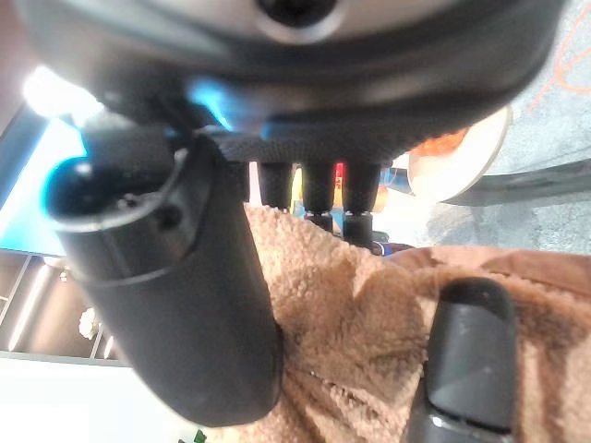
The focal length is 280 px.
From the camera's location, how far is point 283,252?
0.090m

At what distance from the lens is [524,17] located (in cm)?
4.1

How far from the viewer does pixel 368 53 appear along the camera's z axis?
0.141ft

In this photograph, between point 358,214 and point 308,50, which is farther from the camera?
point 358,214

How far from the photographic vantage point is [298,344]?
8.4cm

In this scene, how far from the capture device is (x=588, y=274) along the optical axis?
0.277 feet

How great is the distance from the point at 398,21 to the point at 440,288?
68 mm

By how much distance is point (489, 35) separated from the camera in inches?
1.66

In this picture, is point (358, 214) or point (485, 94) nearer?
point (485, 94)

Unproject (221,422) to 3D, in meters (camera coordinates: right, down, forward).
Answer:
(-0.020, 0.052, 0.076)

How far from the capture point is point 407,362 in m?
0.082

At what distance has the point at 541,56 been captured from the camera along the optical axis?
0.049 metres

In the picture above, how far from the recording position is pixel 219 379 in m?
0.067

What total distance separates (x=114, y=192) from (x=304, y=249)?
0.180 ft

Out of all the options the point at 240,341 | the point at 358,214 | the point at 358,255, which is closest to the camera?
the point at 240,341

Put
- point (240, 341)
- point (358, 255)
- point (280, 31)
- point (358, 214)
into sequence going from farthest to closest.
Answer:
point (358, 214) > point (358, 255) > point (240, 341) > point (280, 31)

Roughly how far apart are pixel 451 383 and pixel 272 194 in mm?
100

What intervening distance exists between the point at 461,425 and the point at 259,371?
0.049 meters

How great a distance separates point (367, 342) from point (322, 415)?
2.6 centimetres

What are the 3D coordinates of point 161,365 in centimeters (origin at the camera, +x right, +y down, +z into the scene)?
(-2.9, 2.9, 6.1)

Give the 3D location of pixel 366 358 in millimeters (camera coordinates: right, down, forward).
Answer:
(21, 37, 82)

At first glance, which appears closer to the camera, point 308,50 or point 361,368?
point 308,50
